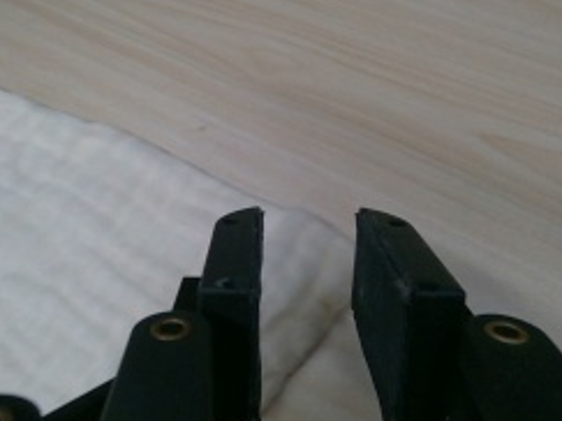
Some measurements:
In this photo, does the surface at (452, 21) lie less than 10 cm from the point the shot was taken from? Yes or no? no
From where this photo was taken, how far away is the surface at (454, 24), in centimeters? About 18.2 cm.
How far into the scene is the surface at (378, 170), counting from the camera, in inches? That's 6.1 in.
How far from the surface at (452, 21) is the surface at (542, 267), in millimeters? I'd say 94 mm.
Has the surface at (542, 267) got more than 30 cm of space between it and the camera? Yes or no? no
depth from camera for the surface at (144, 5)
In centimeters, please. Roughly 19.8 cm.
